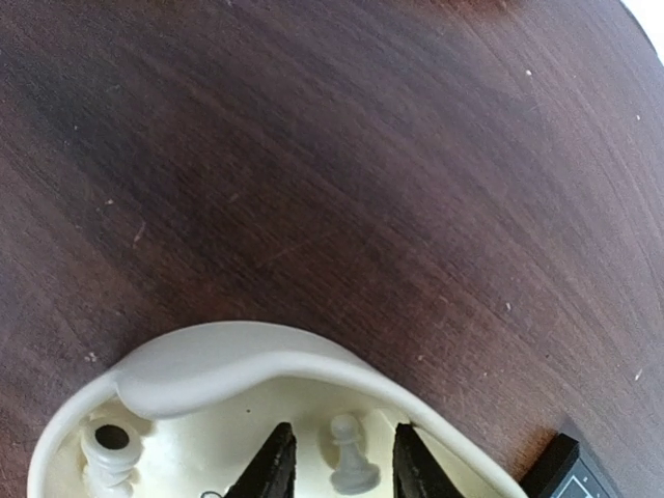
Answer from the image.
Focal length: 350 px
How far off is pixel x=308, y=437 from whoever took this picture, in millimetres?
98mm
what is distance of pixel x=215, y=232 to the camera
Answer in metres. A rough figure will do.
0.10m
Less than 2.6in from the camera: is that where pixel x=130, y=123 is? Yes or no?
no
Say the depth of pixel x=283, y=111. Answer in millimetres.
107mm
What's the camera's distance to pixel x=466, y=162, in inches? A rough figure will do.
5in
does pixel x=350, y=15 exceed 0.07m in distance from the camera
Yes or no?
yes
